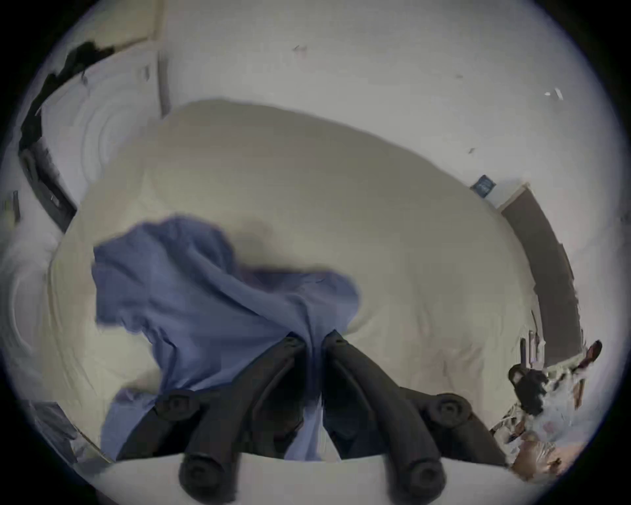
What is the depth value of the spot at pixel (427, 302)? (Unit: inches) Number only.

13.3

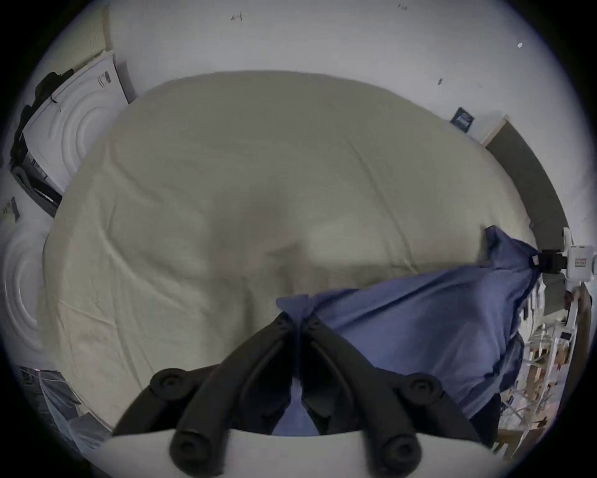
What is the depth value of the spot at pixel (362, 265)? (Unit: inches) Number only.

7.8

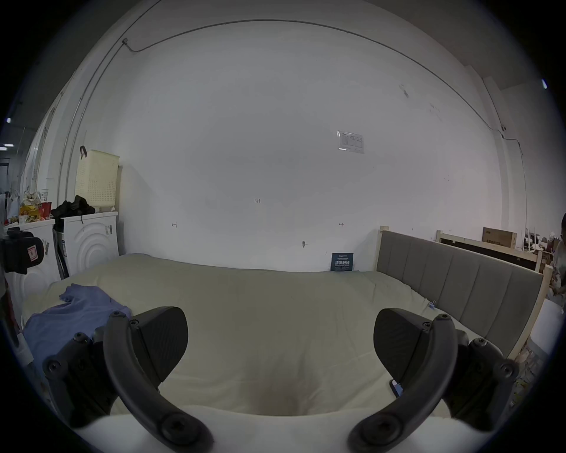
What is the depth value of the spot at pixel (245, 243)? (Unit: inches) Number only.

44.7

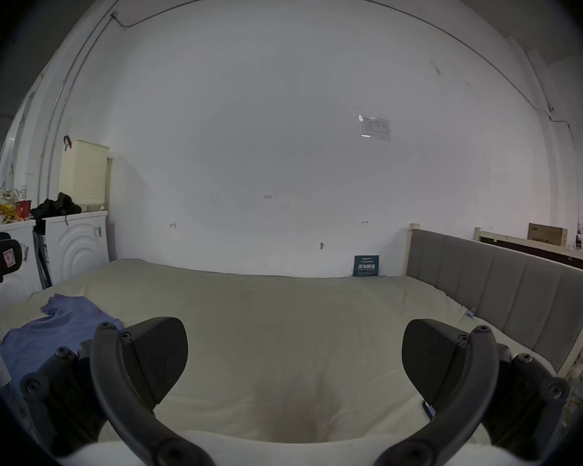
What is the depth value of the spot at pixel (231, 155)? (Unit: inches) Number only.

42.4

